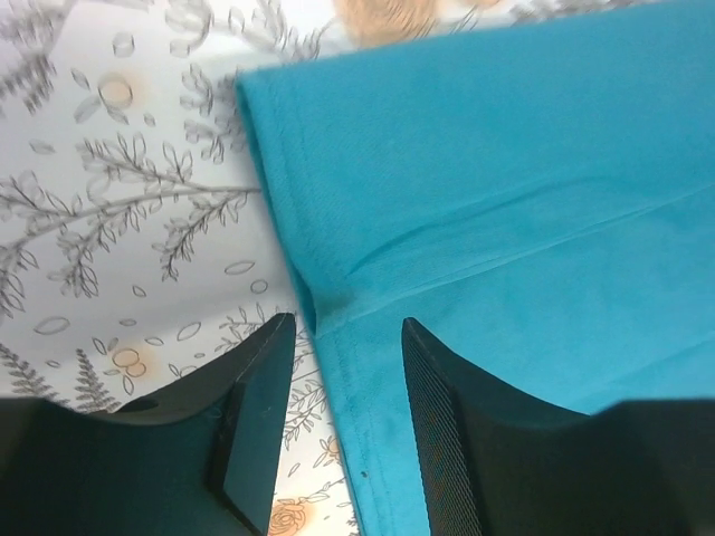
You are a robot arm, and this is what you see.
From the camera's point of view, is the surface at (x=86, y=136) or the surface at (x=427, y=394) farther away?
The surface at (x=86, y=136)

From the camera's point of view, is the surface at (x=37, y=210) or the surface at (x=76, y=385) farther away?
The surface at (x=76, y=385)

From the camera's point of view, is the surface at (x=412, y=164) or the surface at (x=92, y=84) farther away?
The surface at (x=412, y=164)

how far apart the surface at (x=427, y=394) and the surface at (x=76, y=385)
137 millimeters

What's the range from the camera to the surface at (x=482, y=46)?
165 millimeters

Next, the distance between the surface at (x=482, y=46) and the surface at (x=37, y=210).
166 millimeters

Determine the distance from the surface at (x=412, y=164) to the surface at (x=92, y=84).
111 millimeters

